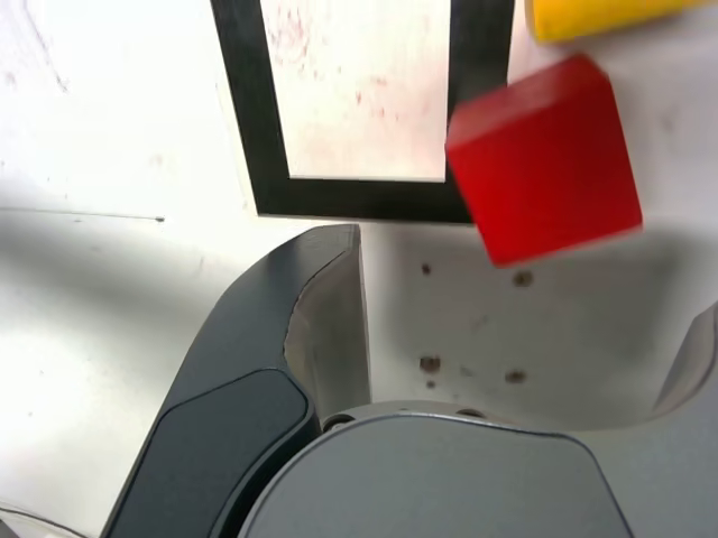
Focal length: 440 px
(1) Pixel (242, 361) — depth?
A. 4.5 inches
B. 3.1 inches
Solution: B
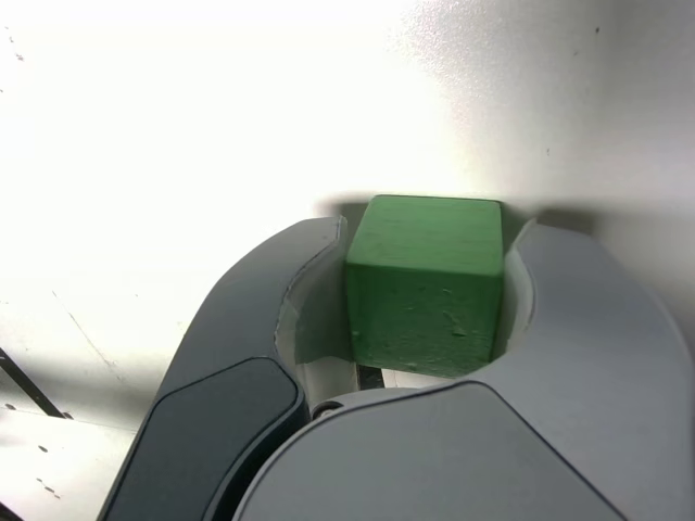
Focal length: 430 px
(2) Pixel (630, 80) — depth?
A. 7.6 inches
B. 4.1 inches
Solution: B
